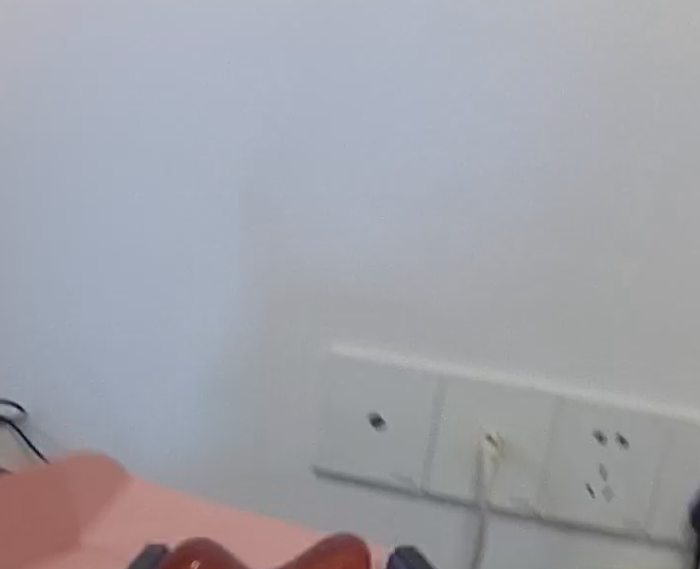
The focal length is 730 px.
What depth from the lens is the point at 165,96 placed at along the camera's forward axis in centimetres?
57.6

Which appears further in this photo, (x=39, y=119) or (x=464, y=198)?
(x=39, y=119)

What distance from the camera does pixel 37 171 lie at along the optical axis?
603 millimetres

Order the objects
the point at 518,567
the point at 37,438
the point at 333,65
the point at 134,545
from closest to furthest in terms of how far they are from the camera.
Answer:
the point at 134,545 < the point at 518,567 < the point at 333,65 < the point at 37,438

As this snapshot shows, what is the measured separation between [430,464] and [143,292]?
0.267m

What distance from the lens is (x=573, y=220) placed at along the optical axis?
19.62 inches

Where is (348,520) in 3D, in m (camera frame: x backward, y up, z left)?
(-0.529, -0.178, -0.001)

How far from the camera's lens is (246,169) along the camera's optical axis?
0.557 meters

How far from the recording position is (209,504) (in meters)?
0.372

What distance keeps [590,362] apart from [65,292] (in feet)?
1.412

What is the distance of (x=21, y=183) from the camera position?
23.91 inches

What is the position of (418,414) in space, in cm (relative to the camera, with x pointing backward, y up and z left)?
(-51.5, -9.2, -5.0)

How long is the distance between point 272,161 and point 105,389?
9.27 inches

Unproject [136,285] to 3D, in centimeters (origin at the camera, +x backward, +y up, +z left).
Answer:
(-57.7, 0.1, 17.4)

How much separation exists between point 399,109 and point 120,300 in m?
0.272

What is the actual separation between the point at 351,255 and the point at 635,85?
24.9 cm

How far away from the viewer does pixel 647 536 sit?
46.9 cm

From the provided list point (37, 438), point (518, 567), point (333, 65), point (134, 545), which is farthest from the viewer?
point (37, 438)

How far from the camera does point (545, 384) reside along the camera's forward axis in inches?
19.65

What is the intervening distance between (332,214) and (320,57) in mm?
126

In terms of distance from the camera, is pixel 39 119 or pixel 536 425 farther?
pixel 39 119

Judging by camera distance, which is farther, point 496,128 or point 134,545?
point 496,128

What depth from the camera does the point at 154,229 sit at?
0.574 metres
